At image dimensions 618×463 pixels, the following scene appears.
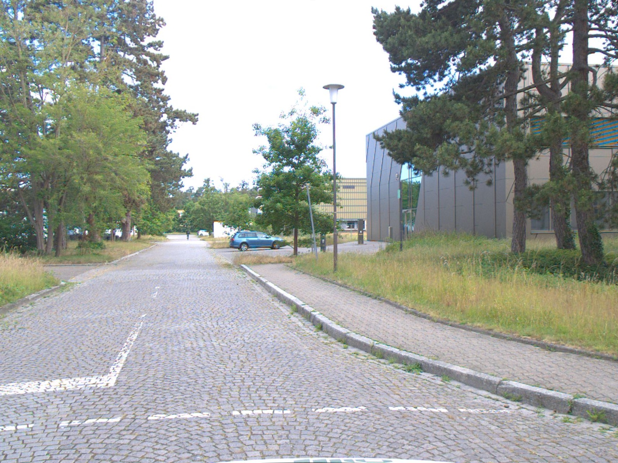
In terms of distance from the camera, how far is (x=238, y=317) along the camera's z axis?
37.7 feet

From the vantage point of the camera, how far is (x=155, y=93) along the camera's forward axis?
4503 cm

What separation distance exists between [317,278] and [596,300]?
34.5 ft

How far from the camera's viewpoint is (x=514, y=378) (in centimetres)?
665

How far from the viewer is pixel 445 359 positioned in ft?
24.6

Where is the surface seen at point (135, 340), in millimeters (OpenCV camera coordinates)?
(-2478, 1490, 8907)

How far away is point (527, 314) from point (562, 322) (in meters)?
0.49

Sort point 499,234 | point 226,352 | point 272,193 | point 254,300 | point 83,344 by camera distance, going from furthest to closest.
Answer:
point 499,234, point 272,193, point 254,300, point 83,344, point 226,352

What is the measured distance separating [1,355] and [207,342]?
271 centimetres

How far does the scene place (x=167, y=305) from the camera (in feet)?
43.7

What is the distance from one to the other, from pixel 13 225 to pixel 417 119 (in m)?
22.2

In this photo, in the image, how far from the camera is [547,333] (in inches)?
326

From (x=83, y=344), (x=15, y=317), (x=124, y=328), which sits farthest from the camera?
(x=15, y=317)

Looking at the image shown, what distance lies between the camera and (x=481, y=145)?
1735 cm

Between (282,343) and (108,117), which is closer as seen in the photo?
(282,343)

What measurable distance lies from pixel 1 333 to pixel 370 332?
613cm

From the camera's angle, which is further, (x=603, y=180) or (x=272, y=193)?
(x=272, y=193)

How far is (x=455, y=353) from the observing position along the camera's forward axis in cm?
779

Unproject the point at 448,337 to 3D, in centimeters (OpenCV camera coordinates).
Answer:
(196, 142, 878)

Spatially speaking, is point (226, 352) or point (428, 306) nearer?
point (226, 352)

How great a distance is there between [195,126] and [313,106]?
61.6ft

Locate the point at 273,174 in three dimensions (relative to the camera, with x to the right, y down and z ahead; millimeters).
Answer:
(-1659, -2504, 28827)

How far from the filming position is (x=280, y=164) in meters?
30.4
